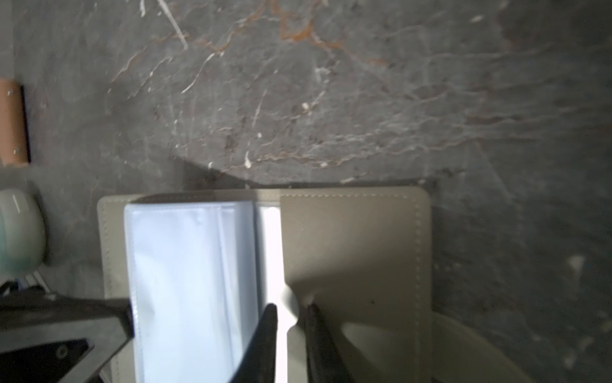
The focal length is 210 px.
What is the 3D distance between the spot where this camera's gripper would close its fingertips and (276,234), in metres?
0.034

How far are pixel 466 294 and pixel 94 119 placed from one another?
28.0cm

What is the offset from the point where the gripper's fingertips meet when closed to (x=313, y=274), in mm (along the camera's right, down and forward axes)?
(7, -18, -4)

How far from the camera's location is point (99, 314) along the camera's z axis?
0.110 meters

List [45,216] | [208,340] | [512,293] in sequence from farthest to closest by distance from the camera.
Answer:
[45,216] → [208,340] → [512,293]

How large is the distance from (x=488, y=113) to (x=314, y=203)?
63mm

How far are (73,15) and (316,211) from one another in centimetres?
29.1

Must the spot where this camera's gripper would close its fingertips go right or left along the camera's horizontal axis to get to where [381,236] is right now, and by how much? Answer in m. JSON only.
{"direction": "right", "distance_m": 0.032}

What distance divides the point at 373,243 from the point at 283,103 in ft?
0.226

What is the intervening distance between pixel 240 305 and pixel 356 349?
5.2 centimetres

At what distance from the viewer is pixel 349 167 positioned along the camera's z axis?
0.087 m

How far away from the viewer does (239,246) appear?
0.099 m

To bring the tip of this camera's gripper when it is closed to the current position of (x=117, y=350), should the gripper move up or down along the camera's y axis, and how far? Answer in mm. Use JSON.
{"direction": "down", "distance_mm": 26}

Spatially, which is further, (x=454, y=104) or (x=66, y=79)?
(x=66, y=79)

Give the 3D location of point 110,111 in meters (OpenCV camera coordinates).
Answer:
(-0.153, -0.062, 0.177)

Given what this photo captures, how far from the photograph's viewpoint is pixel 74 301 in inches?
4.66

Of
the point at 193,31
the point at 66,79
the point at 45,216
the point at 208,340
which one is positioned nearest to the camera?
the point at 208,340

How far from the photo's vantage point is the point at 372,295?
8.2 cm

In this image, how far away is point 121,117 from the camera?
169 mm

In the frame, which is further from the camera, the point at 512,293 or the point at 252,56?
the point at 252,56

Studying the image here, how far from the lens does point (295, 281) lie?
9.5cm

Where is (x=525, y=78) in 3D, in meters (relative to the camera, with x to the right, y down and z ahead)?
(0.066, -0.030, 0.061)

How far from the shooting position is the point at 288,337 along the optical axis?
0.097 metres

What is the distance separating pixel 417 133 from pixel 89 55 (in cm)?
26.8

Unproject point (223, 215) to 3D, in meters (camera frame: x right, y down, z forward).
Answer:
(-0.033, 0.010, 0.099)

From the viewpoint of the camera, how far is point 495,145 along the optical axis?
6.5cm
